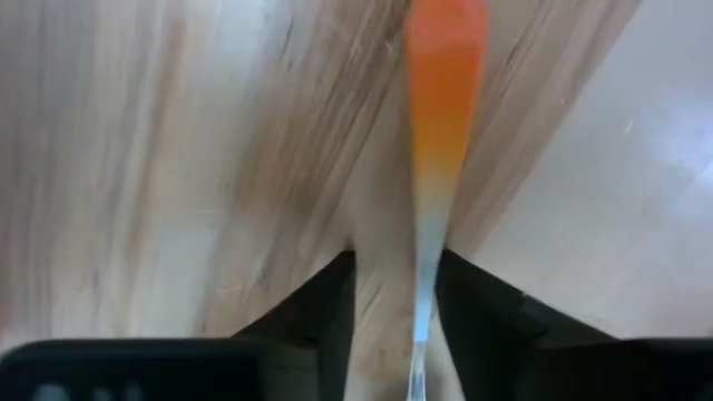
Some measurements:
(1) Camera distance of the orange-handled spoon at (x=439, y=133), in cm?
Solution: 8
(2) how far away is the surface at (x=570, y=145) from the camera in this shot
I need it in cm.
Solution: 9
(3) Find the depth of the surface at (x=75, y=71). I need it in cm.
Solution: 8
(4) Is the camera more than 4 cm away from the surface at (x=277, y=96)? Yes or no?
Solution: yes
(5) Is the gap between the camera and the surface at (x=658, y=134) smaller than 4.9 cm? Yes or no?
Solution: no
